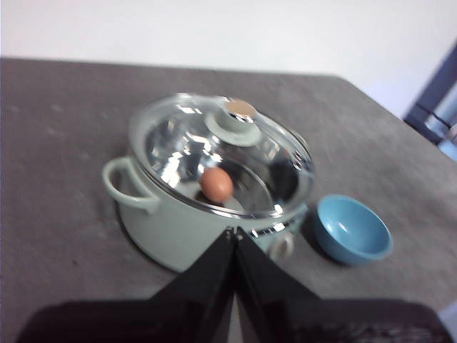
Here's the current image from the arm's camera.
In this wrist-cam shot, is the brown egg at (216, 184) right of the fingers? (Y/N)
N
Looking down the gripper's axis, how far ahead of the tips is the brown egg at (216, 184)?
29 centimetres from the fingertips.
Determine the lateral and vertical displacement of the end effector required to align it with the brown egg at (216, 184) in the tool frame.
It's 2 centimetres to the left and 10 centimetres down.
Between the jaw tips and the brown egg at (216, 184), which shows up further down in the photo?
The jaw tips are further down in the photo.
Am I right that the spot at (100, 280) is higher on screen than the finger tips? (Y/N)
N.
